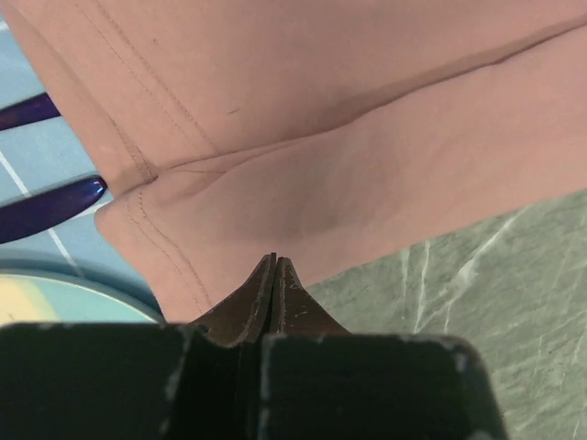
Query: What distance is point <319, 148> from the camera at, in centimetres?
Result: 16.0cm or so.
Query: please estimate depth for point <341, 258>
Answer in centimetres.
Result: Depth: 18.7cm.
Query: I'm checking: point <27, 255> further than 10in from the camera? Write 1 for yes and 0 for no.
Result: 0
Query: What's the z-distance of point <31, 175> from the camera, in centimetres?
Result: 16.7cm.
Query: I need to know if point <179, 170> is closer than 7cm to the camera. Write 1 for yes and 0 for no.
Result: 0
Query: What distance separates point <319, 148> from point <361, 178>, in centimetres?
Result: ~2.5cm
